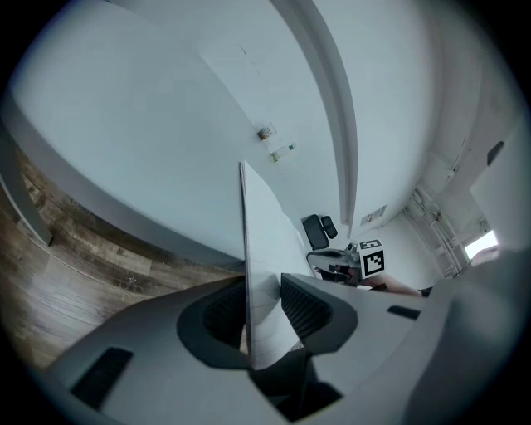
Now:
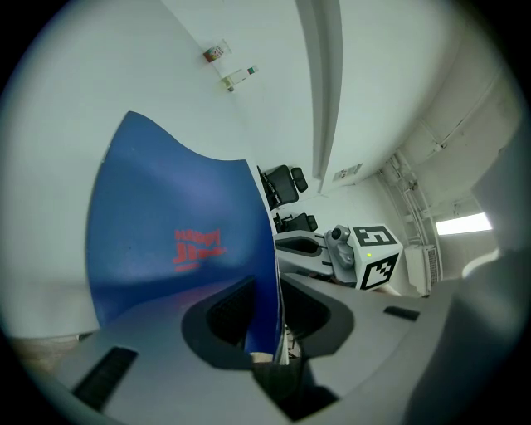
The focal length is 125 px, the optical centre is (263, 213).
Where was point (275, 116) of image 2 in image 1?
[307, 177]
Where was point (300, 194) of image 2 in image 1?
[331, 240]
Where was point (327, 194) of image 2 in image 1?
[356, 239]
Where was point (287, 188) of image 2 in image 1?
[318, 234]
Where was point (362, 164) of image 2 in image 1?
[386, 206]
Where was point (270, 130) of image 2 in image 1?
[303, 188]
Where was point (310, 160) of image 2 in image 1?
[338, 208]
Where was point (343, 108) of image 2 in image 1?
[361, 164]
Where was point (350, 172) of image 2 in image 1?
[376, 215]
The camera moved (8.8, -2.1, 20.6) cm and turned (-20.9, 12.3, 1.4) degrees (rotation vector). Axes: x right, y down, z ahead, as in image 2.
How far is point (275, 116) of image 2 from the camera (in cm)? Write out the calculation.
Same point in image 1: (307, 177)
Lens distortion: too large to triangulate
Depth by eye ≈ 88.2 cm
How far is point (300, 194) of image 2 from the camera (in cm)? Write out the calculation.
Same point in image 1: (331, 240)
Lens distortion: small
Corrected for the turn = (331, 240) rotated by (20.9, -12.3, -1.4) degrees = (299, 192)
Disparity in y = 192 - 194 = -2 px, too small to triangulate
Depth by eye ≈ 245.8 cm
